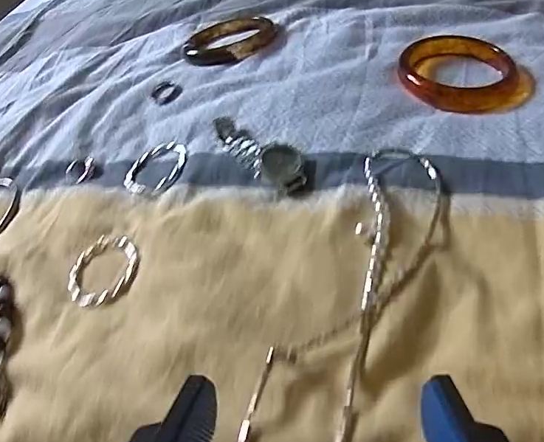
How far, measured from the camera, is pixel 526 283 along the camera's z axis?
0.150 m

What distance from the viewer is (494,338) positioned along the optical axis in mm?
141

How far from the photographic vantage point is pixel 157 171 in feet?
0.838

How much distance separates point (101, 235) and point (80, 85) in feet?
0.679

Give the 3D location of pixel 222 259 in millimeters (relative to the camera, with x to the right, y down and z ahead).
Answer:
(-22, 16, 196)

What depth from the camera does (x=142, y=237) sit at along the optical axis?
221mm

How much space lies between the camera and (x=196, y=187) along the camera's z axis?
0.771 feet

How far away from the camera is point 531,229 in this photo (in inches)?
6.50

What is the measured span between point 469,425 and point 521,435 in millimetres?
55

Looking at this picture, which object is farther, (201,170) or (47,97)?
(47,97)

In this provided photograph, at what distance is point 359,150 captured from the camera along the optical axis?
221 millimetres

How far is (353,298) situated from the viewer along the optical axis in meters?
0.167

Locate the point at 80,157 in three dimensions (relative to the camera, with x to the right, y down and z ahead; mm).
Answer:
(-132, -45, 292)

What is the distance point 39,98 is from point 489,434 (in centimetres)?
43.4

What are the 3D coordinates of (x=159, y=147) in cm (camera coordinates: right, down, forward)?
(-6.9, -4.5, 27.0)

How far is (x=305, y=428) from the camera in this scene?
13.4 centimetres

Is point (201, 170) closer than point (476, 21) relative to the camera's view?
Yes

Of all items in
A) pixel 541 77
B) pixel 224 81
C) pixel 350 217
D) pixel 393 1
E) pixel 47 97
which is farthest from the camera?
pixel 47 97

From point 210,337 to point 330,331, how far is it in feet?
0.149

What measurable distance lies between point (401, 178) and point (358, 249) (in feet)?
0.146

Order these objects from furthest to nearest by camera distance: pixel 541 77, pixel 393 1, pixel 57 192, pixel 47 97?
pixel 47 97 > pixel 393 1 > pixel 57 192 > pixel 541 77

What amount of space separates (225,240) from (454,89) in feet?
0.489

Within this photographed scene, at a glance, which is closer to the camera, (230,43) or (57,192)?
(57,192)
